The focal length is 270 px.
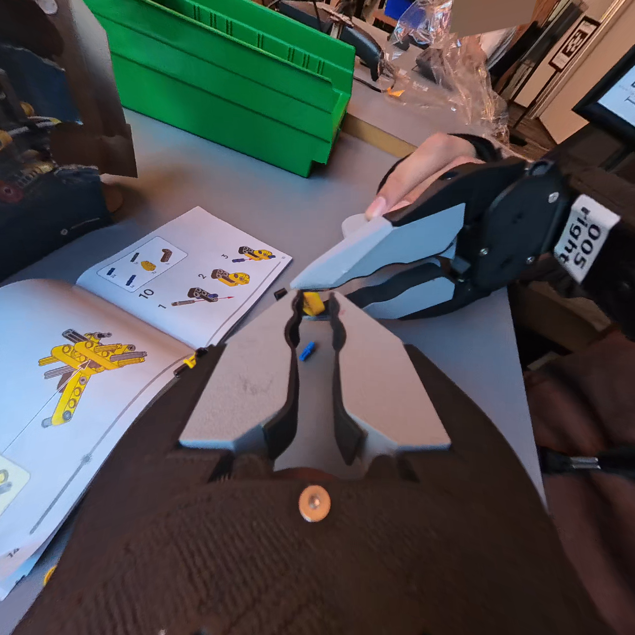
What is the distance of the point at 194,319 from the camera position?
180 mm

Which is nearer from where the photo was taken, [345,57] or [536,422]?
[536,422]

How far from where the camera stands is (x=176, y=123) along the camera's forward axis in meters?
0.32

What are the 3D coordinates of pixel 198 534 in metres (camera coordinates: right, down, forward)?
(-0.020, 0.037, 0.046)

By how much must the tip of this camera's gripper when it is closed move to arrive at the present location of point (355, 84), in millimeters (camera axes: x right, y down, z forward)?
(80, -480, 413)

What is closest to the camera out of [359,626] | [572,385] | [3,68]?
[359,626]

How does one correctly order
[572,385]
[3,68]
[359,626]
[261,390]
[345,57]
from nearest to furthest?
[359,626]
[261,390]
[3,68]
[572,385]
[345,57]

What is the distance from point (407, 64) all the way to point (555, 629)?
2.762 feet

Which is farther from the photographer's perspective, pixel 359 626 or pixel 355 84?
pixel 355 84

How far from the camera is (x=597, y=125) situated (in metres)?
0.50

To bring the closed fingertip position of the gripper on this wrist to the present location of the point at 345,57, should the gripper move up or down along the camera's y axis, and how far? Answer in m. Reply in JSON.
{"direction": "up", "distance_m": 0.360}

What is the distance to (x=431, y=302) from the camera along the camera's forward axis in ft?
0.59

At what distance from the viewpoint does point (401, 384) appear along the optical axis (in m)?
0.08

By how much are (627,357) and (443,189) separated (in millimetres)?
231

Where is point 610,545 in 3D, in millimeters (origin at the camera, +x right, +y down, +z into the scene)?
(187, 145, 170)

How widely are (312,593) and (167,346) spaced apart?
0.15 metres

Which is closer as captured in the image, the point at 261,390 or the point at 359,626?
the point at 359,626

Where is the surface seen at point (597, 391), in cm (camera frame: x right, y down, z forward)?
(23.5, 6.2, 22.4)

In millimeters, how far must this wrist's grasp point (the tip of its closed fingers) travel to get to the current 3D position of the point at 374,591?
126

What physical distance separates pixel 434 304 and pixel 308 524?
16.2 centimetres

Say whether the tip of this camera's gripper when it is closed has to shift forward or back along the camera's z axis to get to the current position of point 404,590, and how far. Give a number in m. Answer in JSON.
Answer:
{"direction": "back", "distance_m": 0.112}

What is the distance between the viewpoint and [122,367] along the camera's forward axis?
13.2cm

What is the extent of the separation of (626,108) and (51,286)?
2.743ft

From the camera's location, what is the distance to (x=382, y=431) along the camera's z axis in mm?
66

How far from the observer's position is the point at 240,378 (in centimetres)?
8.1

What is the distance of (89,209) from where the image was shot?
0.19 metres
